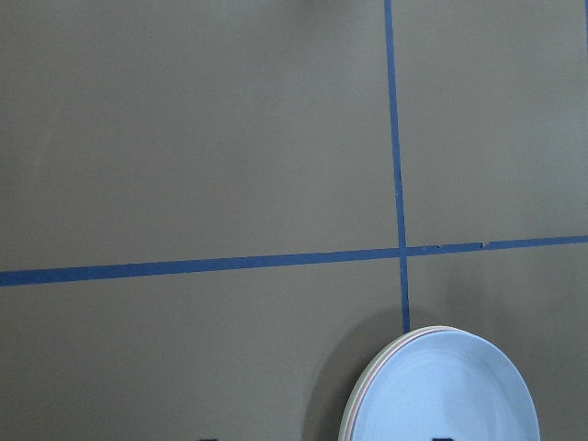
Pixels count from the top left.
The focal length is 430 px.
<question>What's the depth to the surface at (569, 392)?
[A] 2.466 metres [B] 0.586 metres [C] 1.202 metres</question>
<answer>[B]</answer>
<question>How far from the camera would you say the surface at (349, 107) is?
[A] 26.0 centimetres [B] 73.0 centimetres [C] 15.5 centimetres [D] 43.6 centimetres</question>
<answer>[D]</answer>
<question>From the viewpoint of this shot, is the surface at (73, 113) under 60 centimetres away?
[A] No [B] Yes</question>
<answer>[B]</answer>
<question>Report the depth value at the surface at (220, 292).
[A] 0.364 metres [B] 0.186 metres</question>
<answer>[A]</answer>
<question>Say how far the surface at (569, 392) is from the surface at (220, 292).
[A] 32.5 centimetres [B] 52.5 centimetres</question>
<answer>[B]</answer>
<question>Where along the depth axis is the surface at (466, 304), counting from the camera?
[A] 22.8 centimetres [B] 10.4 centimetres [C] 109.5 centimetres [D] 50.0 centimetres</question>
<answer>[D]</answer>
